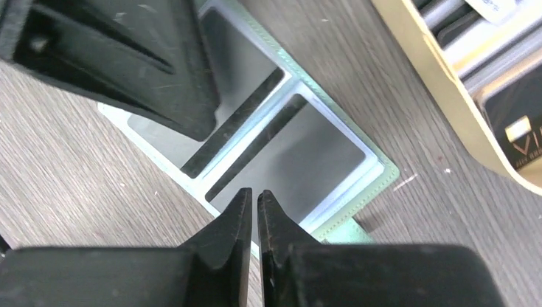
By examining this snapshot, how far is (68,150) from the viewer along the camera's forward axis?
0.205 metres

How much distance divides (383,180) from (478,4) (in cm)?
9.9

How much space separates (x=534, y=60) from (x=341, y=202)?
115mm

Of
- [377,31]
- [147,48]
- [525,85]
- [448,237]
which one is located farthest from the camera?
[448,237]

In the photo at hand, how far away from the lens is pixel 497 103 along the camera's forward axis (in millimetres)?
146

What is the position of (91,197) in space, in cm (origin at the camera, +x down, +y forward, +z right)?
(3.0, 21.2, -12.2)

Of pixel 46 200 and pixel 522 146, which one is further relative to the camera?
pixel 46 200

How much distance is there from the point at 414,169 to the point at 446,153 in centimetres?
2.0

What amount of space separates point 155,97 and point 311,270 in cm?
11.6

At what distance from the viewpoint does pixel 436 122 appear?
18.5cm

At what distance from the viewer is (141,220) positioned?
213 mm

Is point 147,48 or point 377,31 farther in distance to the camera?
point 377,31

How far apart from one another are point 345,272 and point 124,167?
0.660 feet

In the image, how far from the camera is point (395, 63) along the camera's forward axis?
0.589ft

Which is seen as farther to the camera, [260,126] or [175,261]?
[260,126]

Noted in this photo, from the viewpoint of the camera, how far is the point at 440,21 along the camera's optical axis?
15.0 centimetres

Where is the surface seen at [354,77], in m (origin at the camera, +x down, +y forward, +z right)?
(-0.043, 0.182, 0.047)

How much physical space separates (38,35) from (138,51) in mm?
32

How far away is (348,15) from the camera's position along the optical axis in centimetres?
17.5

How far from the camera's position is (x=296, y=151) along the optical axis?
19.4 cm

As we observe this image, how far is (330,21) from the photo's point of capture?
17.7 centimetres

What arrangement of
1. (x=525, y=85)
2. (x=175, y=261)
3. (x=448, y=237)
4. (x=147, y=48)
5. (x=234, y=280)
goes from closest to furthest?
(x=175, y=261), (x=234, y=280), (x=147, y=48), (x=525, y=85), (x=448, y=237)

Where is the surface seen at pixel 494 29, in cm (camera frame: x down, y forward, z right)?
(-5.6, 14.8, 10.1)
